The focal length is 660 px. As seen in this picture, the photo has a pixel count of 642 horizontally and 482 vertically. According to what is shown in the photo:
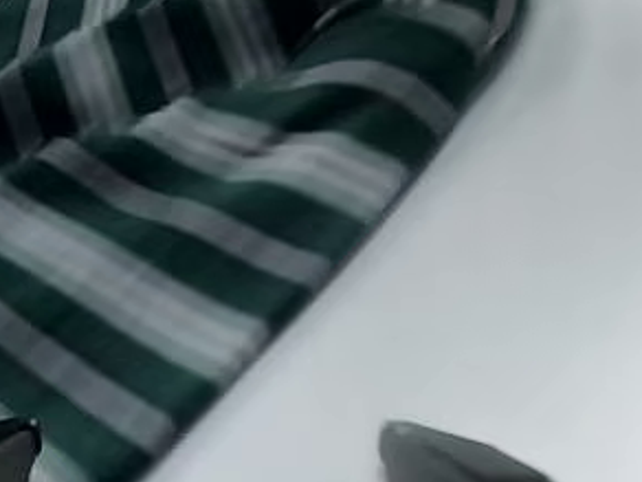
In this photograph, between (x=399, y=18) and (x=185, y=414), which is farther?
(x=399, y=18)

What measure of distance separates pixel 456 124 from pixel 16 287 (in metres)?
0.110

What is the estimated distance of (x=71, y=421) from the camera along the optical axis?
0.401ft

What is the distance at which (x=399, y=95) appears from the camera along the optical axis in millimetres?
165

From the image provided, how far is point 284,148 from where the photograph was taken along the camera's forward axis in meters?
0.162

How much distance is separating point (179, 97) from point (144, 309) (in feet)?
0.238

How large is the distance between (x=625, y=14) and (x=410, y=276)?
0.306 feet

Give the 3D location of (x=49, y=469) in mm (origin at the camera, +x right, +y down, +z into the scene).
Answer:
(-51, 42, 114)

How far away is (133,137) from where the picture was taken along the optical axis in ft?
0.579

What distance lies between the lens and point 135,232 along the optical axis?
0.154 m

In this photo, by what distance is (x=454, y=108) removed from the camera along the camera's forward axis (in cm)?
17.1

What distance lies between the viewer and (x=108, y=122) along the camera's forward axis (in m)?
0.185

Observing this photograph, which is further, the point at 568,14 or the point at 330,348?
the point at 568,14

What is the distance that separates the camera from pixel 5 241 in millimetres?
160

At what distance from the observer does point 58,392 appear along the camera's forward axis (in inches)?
5.01

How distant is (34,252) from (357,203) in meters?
0.077

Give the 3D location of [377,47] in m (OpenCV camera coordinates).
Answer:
(0.011, -0.043, 0.170)

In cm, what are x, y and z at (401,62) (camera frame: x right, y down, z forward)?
(1.7, -3.9, 16.8)

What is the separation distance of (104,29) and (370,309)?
118 mm
